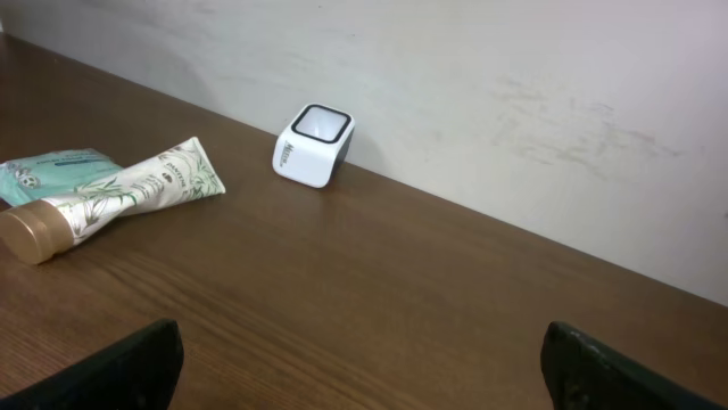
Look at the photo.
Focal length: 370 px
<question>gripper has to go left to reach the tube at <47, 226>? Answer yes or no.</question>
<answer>Yes</answer>
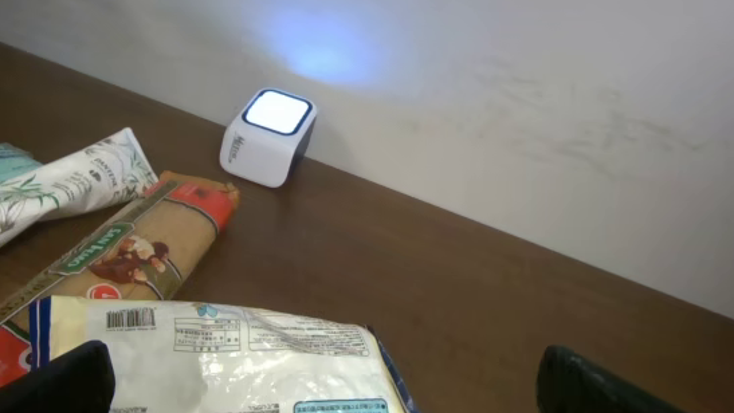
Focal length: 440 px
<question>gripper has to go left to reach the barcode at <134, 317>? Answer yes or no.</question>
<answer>Yes</answer>
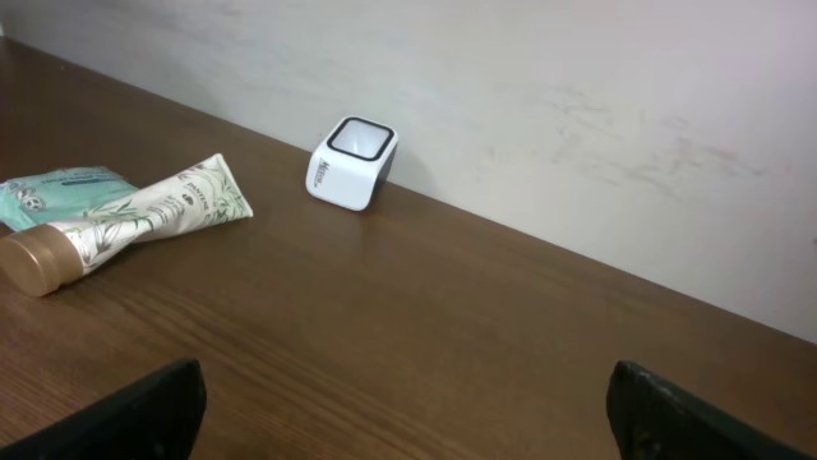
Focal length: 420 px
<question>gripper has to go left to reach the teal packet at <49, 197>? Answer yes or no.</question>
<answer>Yes</answer>
